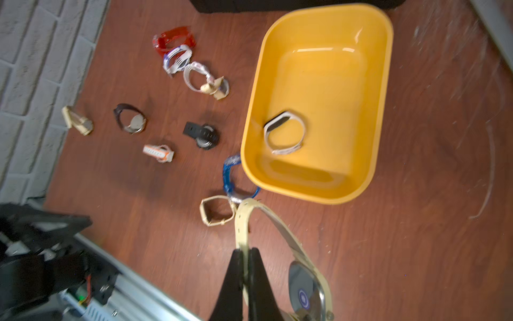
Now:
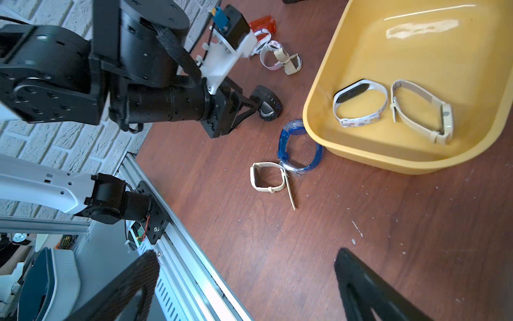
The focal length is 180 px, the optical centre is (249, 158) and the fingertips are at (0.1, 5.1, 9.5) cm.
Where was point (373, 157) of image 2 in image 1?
[299, 195]
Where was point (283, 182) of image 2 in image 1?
[233, 213]
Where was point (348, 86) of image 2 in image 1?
[274, 118]
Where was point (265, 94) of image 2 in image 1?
[200, 131]
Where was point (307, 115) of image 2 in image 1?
[245, 156]
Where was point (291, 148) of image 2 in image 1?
[234, 176]
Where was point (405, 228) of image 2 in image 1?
[327, 233]
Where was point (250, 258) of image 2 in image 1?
[216, 286]
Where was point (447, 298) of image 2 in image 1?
[355, 276]
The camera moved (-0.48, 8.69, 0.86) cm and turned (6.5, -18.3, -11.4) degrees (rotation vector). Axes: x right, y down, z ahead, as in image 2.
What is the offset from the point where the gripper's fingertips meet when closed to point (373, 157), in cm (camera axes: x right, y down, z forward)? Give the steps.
In image 1: (299, 195)
Lens distortion: small
Without the rotation = (299, 195) rotated by (-6.5, 18.3, 11.4) degrees = (360, 242)
Shift in y = 242 - 157 = 85 px
Pixels from centre = 242 - 158 = 84 px
Depth = (focal length · move down - pixels from centre · move ahead) / shift = (180 · 8.69 - 84 · 0.86) / 85 = (1564.2 - 72.24) / 85 = 1491.96 / 85 = 17.6 cm
Right of the camera = (x - centre x) · depth / focal length = (373 - 249) · 17.6 / 180 = 12.1 cm
Down from the camera = (y - centre y) · depth / focal length = (157 - 158) · 17.6 / 180 = -0.1 cm
Offset = (right, down, depth) - fingertips = (12.1, -0.1, 17.6) - (0.1, 5.1, 9.5) = (12.0, -5.2, 8.1) cm
Would the fingertips close on that exact spot? no
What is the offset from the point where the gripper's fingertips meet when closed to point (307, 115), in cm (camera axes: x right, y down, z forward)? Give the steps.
In image 1: (245, 156)
Lens distortion: small
Without the rotation = (245, 156) rotated by (-6.5, 18.3, 11.4) degrees = (302, 182)
Shift in y = 182 - 115 = 67 px
Pixels from centre = 182 - 158 = 24 px
Depth = (focal length · move down - pixels from centre · move ahead) / shift = (180 · 8.69 - 24 · 0.86) / 67 = (1564.2 - 20.64) / 67 = 1543.56 / 67 = 23.0 cm
Right of the camera ≈ 7.5 cm
Down from the camera ≈ -5.1 cm
Offset = (right, down, depth) - fingertips = (7.5, -5.1, 23.0) - (0.1, 5.1, 9.5) = (7.4, -10.2, 13.5) cm
Would the fingertips close on that exact spot? no
